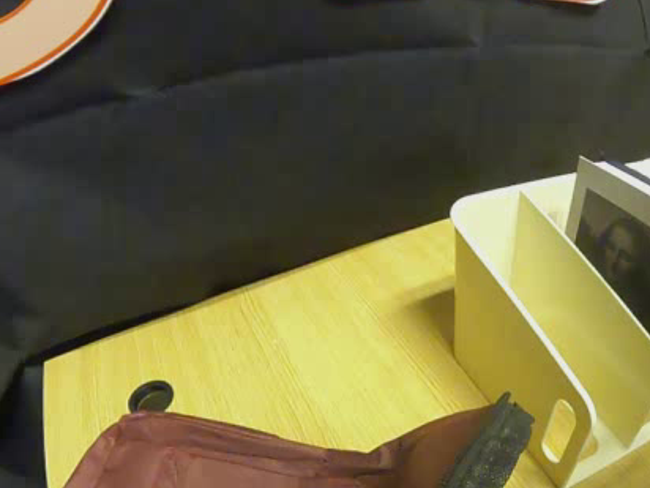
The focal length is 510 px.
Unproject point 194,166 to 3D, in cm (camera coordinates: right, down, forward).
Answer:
(-13.1, -9.1, 49.3)

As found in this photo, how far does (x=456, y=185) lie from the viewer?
0.659 metres

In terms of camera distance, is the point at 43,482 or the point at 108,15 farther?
the point at 43,482

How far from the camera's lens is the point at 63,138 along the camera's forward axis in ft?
1.355

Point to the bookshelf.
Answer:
(562,341)

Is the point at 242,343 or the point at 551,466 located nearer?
the point at 551,466

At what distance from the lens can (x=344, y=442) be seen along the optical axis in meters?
0.448

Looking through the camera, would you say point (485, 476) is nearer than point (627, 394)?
Yes

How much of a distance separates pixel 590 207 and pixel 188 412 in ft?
1.541

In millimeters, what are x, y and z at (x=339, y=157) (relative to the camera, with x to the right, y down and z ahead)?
(15, -111, 558)

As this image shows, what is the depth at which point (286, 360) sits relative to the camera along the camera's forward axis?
55.0cm

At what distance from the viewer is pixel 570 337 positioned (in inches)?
17.44

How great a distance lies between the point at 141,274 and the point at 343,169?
265mm

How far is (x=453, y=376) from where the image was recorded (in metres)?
0.504

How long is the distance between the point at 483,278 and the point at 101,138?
37.4 centimetres

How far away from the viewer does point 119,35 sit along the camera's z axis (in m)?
0.372

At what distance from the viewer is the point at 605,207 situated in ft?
1.307

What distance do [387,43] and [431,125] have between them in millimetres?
138
